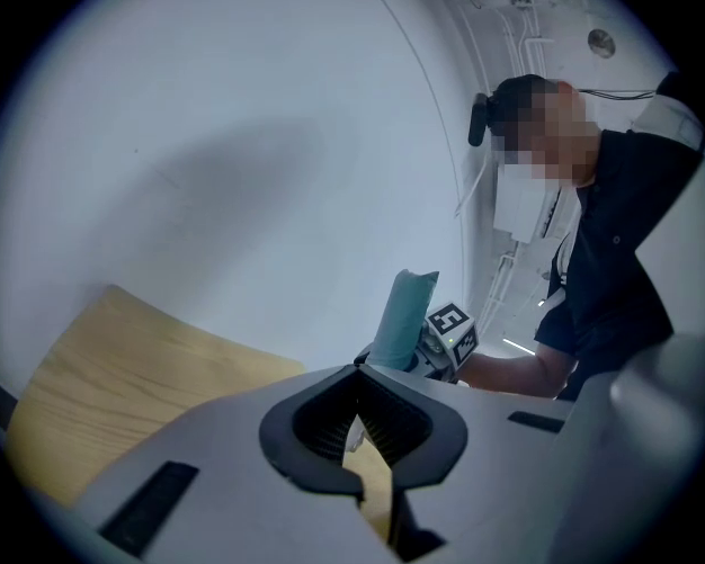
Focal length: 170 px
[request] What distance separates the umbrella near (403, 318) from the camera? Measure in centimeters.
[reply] Estimated at 22.2 cm.
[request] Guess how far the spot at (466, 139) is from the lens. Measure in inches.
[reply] 38.1 in, roughly.
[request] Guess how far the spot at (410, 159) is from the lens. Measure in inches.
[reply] Depth: 26.1 in.
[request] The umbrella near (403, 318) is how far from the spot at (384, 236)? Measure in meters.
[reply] It's about 0.569 m.
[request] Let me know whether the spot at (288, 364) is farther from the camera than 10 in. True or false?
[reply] true
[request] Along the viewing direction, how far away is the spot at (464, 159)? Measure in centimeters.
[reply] Estimated at 102.8 cm.
